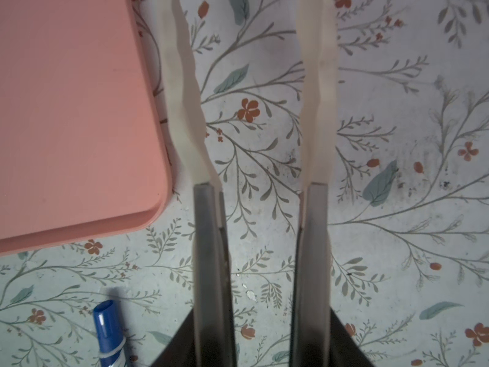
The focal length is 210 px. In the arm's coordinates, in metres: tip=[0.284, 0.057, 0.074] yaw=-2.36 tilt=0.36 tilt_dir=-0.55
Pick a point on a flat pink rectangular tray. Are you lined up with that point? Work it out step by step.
Flat pink rectangular tray: pixel (60, 121)
Where the gripper would land: (267, 238)
Gap right in the picture: about -0.154 m
Gap up in the picture: about 0.083 m
Picture right, in the arm's axes = (cos(yaw), sin(yaw)) = (cos(-2.36), sin(-2.36)) = (-0.710, -0.704)
Picture up, in the arm's axes = (-sin(yaw), cos(yaw)) = (0.704, -0.710)
Move = gap right * picture right + gap up * picture up = -0.154 * (-0.710, -0.704) + 0.083 * (0.704, -0.710) = (0.168, 0.049) m
Target = tip + move = (0.284, 0.057) + (0.168, 0.049) = (0.452, 0.106) m
Length of the move = sqrt(0.168^2 + 0.049^2) = 0.175 m
Lined up (within 0.02 m)? 0.175 >= 0.02, so no
